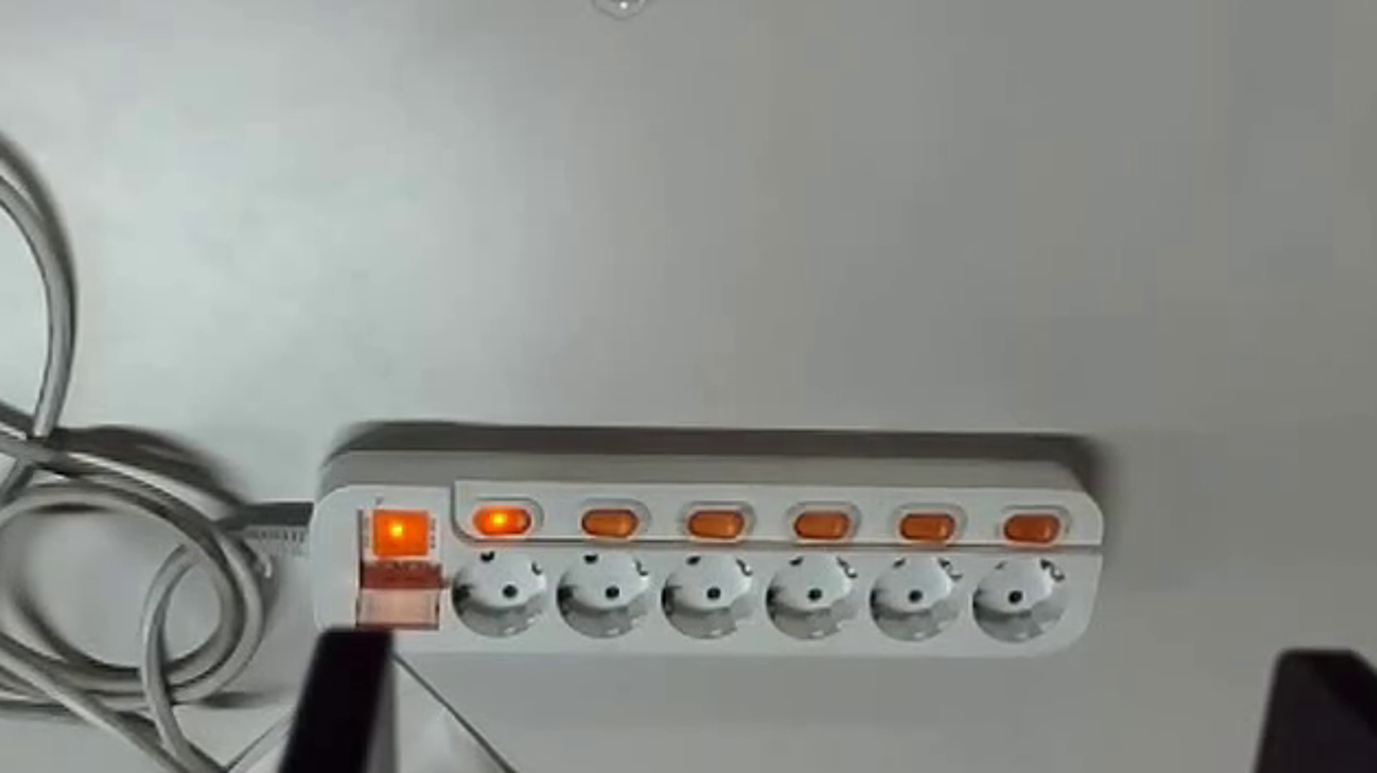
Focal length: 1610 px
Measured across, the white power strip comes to 3.3 inches.
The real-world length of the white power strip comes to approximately 12.3 inches.
